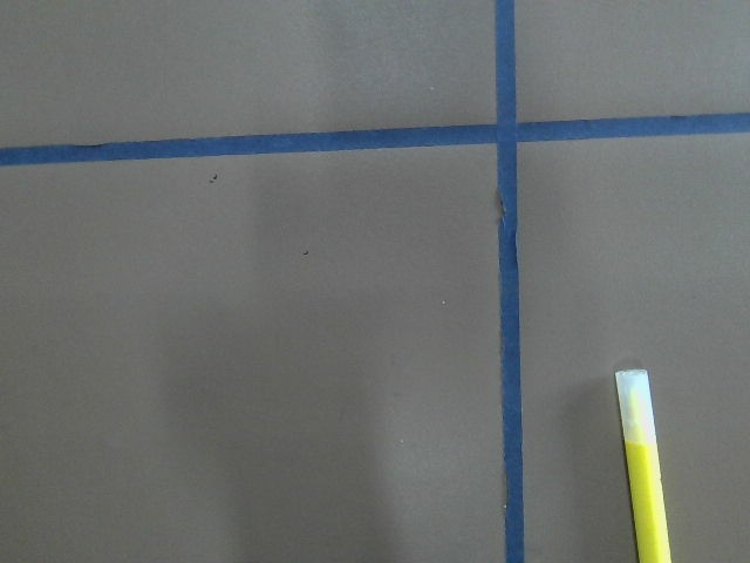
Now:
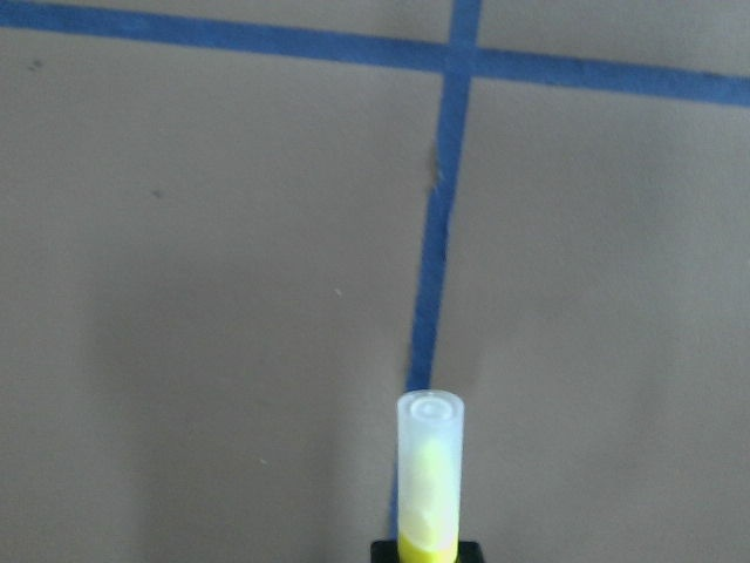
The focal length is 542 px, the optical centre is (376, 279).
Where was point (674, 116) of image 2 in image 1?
[658, 147]
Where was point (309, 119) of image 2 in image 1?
[409, 185]
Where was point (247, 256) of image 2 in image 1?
[376, 285]
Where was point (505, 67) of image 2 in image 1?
[538, 132]
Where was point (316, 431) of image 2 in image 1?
[441, 408]
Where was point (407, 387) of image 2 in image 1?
[503, 365]
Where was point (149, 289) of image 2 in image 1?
[308, 319]
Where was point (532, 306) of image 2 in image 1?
[585, 292]
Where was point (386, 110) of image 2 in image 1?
[461, 172]
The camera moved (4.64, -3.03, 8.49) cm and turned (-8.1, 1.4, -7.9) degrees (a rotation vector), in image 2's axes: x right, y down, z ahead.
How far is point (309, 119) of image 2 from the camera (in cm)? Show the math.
Match in image 1: (409, 185)
Lens distortion: small
With the camera's turn undone = (409, 185) rotated by (8.1, -1.4, 7.9) degrees = (415, 109)
Shift in x = 415 - 309 = 106 px
Pixels from centre = 415 - 376 = 39 px
Depth = (focal length * move right - pixels from centre * move ahead) / shift = (542 * 4.64 - 39 * 8.49) / 106 = (2514.88 - 331.11) / 106 = 2183.77 / 106 = 20.6 cm
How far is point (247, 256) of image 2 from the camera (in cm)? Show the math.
Match in image 1: (376, 285)
Lens distortion: small
With the camera's turn undone = (376, 285) rotated by (8.1, -1.4, 7.9) degrees = (367, 207)
Shift in x = 367 - 247 = 120 px
Pixels from centre = 367 - 376 = -9 px
Depth = (focal length * move right - pixels from centre * move ahead) / shift = (542 * 4.64 - (-9) * 8.49) / 120 = (2514.88 - (-76.41)) / 120 = 2591.29 / 120 = 21.6 cm
